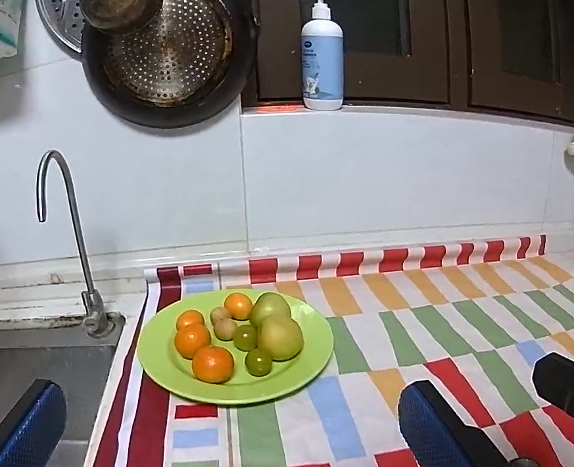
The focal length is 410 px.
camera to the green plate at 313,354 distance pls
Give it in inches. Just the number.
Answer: 16.4
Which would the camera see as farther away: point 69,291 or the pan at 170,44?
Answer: point 69,291
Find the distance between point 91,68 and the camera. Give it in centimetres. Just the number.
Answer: 44.4
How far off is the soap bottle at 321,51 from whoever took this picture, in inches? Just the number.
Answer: 20.8
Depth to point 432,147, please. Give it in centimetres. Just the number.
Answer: 60.2
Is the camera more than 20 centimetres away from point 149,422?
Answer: yes
